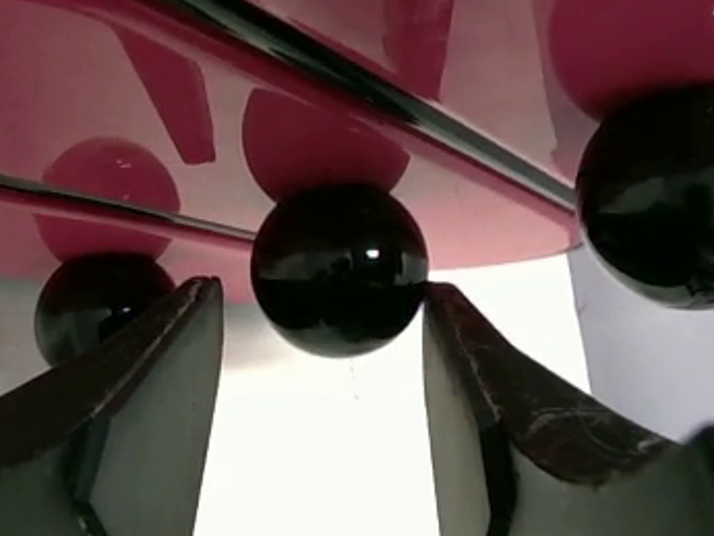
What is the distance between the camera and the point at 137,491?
97 millimeters
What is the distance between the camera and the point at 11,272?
171 millimeters
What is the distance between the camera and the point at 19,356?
190 millimeters
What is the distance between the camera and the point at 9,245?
152 millimeters
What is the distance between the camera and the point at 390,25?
89 millimeters
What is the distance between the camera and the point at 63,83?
96 millimeters
